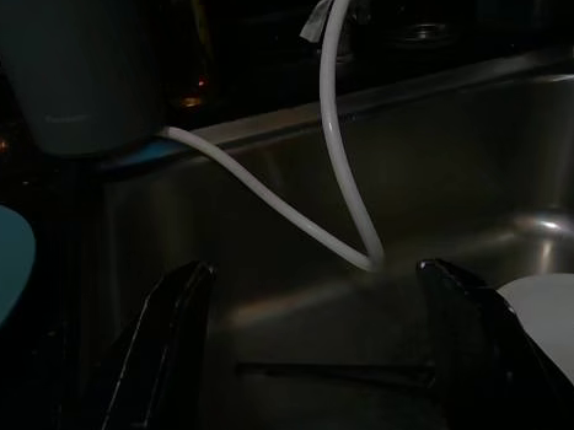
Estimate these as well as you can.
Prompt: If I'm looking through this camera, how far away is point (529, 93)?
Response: Around 51.0 cm

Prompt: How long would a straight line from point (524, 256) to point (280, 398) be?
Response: Around 30.7 cm

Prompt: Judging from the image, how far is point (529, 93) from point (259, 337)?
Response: Around 36.5 cm

